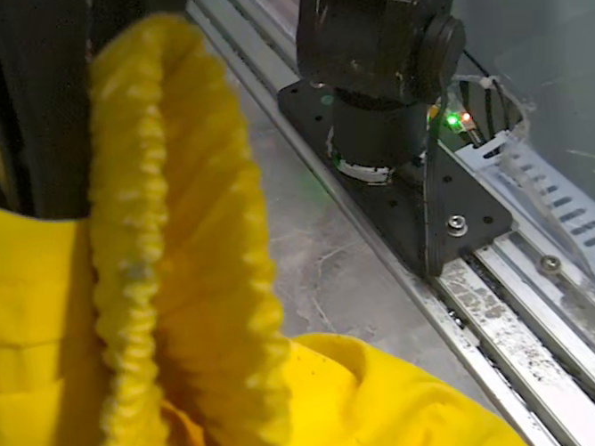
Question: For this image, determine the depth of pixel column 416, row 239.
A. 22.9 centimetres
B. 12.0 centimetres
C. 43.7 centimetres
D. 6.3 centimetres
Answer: C. 43.7 centimetres

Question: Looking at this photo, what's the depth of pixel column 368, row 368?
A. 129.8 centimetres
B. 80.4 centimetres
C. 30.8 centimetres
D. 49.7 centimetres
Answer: C. 30.8 centimetres

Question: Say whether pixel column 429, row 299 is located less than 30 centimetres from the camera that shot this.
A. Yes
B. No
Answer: B. No

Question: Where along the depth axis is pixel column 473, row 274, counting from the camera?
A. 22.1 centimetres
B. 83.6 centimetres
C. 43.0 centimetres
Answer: C. 43.0 centimetres

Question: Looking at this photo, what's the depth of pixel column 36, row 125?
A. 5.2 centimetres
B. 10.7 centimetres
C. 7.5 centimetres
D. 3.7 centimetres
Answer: C. 7.5 centimetres

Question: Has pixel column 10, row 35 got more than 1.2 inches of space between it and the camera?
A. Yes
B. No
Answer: A. Yes

